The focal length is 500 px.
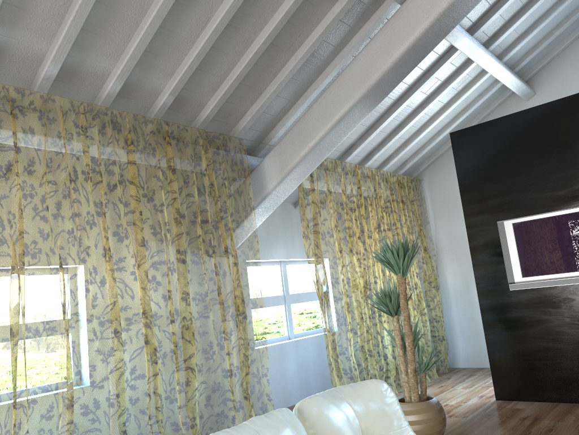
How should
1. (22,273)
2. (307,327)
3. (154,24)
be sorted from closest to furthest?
(154,24) → (307,327) → (22,273)

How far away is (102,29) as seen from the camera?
3.08 m

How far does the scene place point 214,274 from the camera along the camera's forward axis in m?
9.11

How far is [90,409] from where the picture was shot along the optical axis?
752 cm

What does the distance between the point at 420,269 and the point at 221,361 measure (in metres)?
6.71

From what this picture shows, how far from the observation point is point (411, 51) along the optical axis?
3708mm

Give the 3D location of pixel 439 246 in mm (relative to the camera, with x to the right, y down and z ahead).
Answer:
(2041, 390, 6843)

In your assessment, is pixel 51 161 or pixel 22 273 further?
pixel 22 273

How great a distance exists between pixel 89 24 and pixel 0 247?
232 inches

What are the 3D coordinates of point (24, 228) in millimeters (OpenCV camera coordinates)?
(-4203, 175, 7956)

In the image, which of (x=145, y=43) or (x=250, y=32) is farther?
(x=250, y=32)

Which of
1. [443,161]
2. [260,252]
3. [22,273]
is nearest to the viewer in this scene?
[260,252]

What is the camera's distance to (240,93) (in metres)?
4.11

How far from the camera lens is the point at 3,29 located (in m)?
2.81

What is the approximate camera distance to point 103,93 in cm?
342

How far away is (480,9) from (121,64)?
3.32 m

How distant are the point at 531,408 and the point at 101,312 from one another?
6344mm

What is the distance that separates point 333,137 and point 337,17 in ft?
3.07

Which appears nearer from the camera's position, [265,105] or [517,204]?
[265,105]

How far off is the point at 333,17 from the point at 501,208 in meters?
2.37

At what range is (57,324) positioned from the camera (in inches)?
309

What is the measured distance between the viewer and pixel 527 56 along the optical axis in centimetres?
571

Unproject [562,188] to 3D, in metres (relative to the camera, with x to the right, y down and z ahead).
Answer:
(2.39, -0.25, 4.39)
